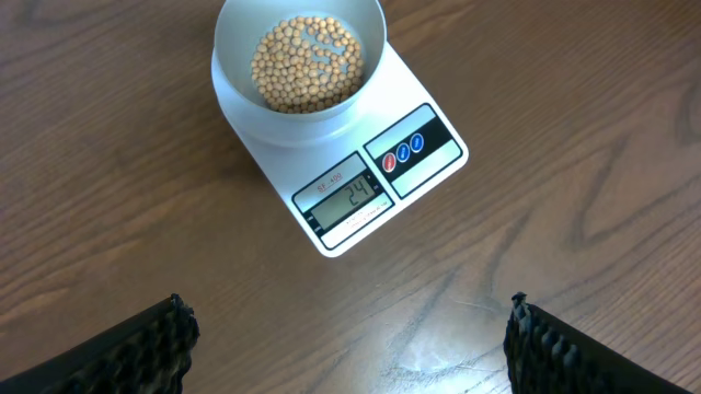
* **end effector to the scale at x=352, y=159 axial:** 8.2 in
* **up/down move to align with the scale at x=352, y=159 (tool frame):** down: 1.2 in
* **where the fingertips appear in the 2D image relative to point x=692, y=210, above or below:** below
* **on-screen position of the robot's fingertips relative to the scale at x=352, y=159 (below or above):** below
